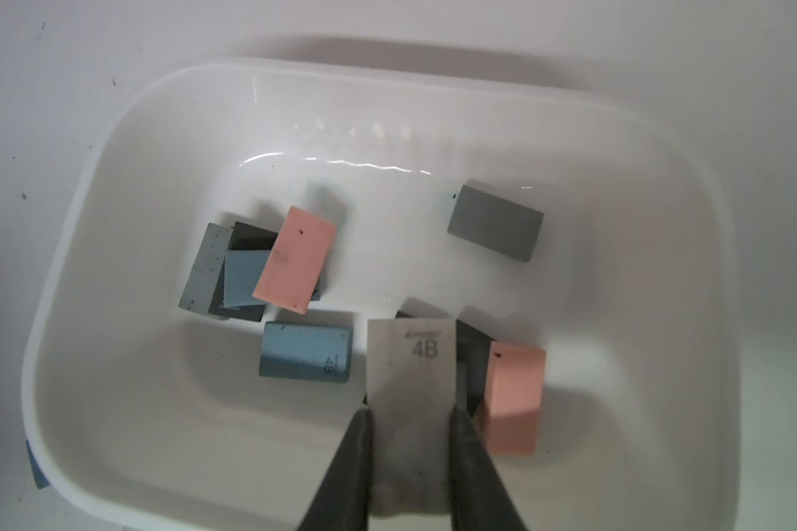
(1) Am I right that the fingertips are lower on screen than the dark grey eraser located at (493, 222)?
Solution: Yes
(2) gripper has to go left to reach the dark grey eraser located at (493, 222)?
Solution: No
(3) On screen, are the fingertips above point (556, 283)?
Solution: No
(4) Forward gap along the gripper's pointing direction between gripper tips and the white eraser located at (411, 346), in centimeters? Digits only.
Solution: 1
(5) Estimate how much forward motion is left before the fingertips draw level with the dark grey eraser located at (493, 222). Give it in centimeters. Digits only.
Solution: 10
